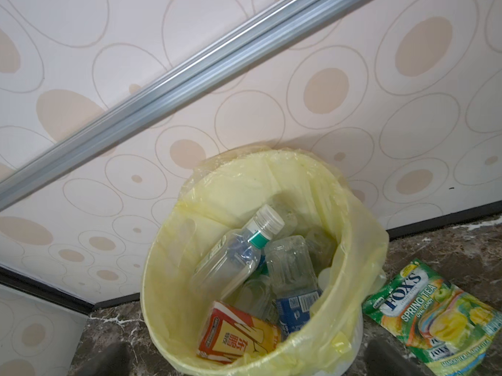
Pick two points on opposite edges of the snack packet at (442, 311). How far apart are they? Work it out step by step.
Actual span ≈ 11.8 cm
Edges: (409, 349), (462, 290)
Span in pixels = √((462 - 409)² + (349 - 290)²) = 79 px
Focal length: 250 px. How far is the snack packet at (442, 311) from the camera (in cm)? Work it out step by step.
Depth = focal length × actual span / span in pixels = 250 × 11.8 / 79 = 37.3 cm
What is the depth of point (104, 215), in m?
0.514
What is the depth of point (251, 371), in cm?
19.6
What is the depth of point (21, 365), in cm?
66.0
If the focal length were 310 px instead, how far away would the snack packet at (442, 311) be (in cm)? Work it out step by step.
Depth = focal length × actual span / span in pixels = 310 × 11.8 / 79 = 46.3 cm
